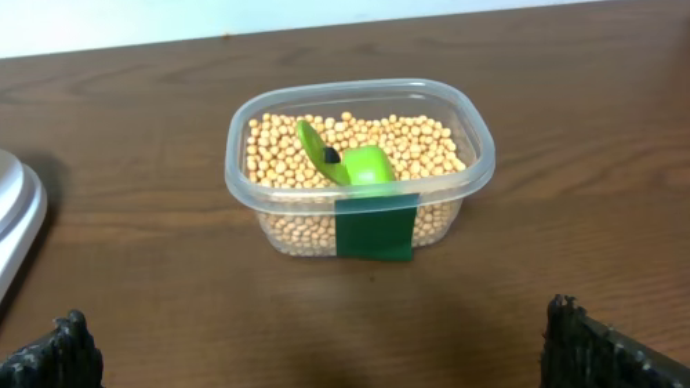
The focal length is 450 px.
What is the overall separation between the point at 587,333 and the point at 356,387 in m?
0.173

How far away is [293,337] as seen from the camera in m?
0.255

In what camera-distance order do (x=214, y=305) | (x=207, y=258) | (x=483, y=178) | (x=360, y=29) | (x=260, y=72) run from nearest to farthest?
(x=483, y=178), (x=214, y=305), (x=207, y=258), (x=260, y=72), (x=360, y=29)

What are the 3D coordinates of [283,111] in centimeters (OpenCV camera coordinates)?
(-4.4, -5.9, 31.5)

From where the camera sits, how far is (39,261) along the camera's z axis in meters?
0.300

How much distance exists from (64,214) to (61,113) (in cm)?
16.9

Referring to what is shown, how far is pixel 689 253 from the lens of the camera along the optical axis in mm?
290

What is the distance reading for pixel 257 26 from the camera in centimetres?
56.8

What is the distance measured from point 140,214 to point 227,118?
0.447 feet

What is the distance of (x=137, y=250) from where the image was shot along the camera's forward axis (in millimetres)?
306

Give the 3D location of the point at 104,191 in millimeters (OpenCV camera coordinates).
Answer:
(-198, -2, 354)

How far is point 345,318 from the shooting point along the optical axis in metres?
0.263

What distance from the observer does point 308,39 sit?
54.8 centimetres

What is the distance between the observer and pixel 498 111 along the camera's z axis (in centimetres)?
41.7

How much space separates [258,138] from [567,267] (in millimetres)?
210

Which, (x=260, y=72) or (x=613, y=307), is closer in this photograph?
(x=613, y=307)

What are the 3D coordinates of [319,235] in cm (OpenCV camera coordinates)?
(-1.6, 2.5, 27.1)

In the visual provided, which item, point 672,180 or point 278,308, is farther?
point 672,180

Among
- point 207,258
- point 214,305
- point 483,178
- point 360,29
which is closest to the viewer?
point 483,178

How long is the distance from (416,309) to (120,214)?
0.759 feet

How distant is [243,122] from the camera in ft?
0.957

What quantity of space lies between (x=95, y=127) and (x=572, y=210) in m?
0.423

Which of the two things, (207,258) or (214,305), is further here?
(207,258)
